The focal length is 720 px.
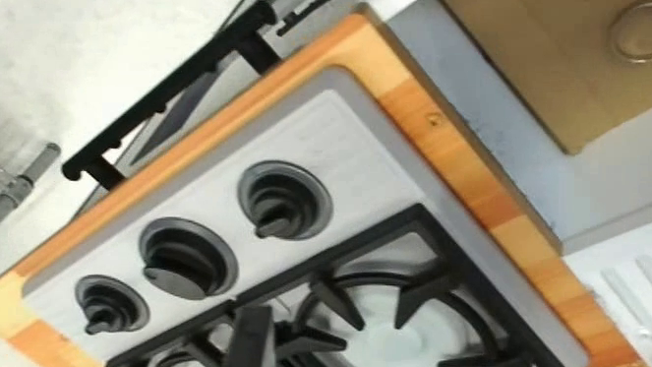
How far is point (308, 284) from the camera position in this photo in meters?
0.403

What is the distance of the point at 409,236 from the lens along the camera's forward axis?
1.213ft

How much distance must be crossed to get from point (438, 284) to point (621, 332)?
4.39 inches

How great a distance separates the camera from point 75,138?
1181 millimetres

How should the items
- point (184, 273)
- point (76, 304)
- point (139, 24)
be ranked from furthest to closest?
point (139, 24), point (76, 304), point (184, 273)

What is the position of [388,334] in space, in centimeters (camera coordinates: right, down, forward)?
(3.6, 8.6, 40.6)

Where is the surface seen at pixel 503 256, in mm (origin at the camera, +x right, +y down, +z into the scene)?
(96, 39, 382)

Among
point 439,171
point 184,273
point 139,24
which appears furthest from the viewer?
point 139,24

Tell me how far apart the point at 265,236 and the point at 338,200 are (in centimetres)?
5.0

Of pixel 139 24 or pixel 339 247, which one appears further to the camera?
pixel 139 24

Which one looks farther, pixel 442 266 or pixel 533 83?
pixel 533 83

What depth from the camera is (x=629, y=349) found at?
39.6 cm

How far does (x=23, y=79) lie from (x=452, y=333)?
0.942m

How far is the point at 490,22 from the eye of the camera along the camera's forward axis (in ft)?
1.356

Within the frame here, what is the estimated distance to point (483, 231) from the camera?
37.8 centimetres

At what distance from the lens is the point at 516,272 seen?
0.386 m

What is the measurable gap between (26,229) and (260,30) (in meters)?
1.044

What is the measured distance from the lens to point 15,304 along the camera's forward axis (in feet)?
1.705

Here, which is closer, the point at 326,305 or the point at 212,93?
the point at 326,305

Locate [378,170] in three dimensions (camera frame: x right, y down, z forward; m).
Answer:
(0.026, -0.006, 0.359)

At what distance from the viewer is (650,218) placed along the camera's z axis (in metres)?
0.355

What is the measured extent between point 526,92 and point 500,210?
0.318 ft

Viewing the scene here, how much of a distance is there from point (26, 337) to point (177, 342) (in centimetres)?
14.9
